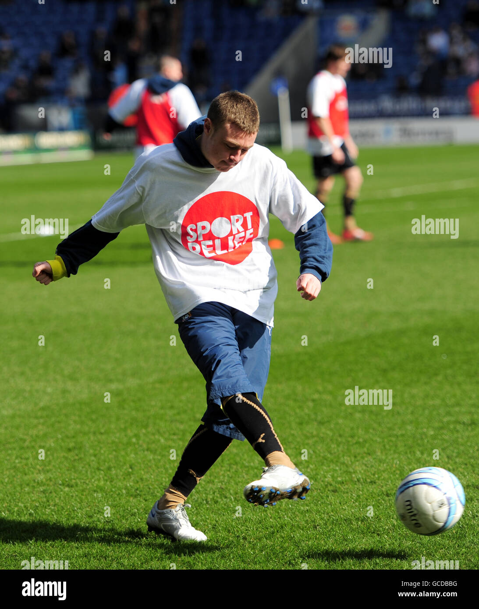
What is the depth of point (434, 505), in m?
6.246
